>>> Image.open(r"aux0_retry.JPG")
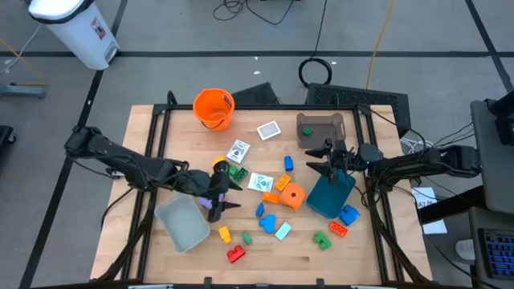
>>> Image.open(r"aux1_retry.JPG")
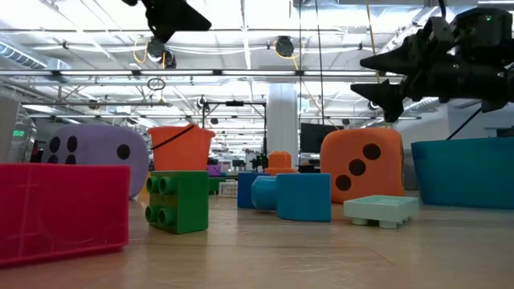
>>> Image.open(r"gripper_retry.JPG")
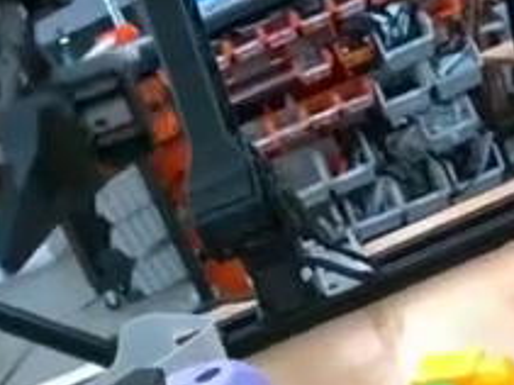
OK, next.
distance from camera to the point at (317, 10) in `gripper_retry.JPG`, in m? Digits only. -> 2.26
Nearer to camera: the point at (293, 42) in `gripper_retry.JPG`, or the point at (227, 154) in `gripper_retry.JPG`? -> point at (227, 154) in `gripper_retry.JPG`
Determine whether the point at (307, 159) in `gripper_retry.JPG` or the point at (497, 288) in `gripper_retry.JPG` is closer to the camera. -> point at (497, 288) in `gripper_retry.JPG`
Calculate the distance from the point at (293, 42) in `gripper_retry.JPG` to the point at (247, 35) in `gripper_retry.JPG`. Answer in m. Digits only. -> 0.14
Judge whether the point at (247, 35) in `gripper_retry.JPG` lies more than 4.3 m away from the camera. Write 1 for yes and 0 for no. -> 0
